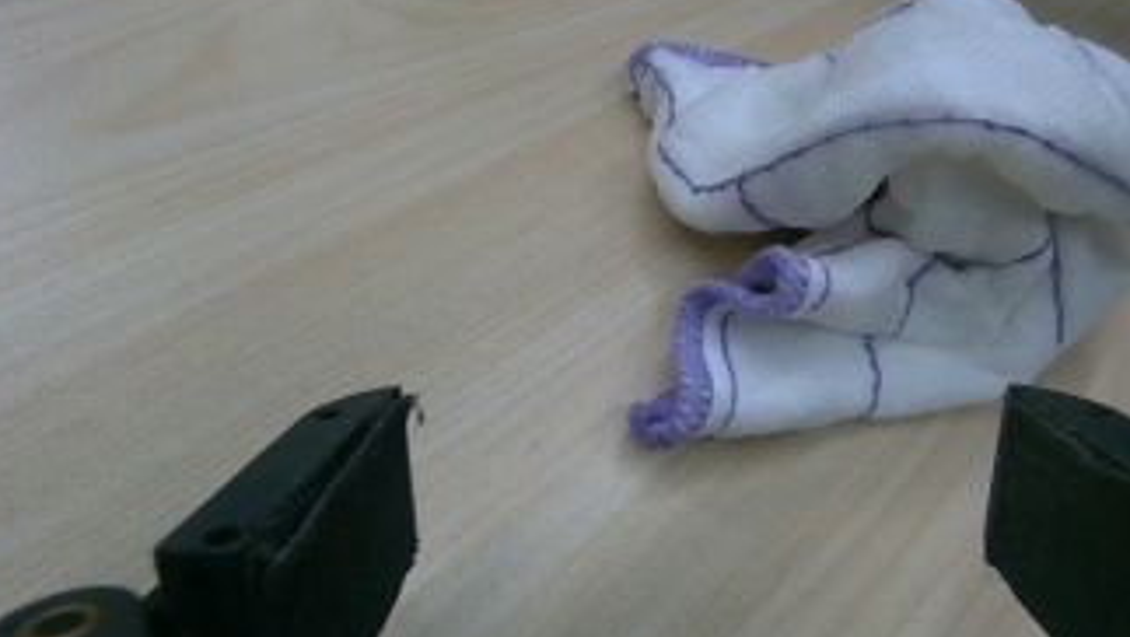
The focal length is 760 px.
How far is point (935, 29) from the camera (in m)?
0.136
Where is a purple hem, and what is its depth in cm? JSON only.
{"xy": [764, 292], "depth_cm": 14.4}
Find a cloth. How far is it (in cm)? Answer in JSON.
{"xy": [960, 141], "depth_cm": 12.9}
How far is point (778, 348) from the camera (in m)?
0.149
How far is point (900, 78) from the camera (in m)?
0.130
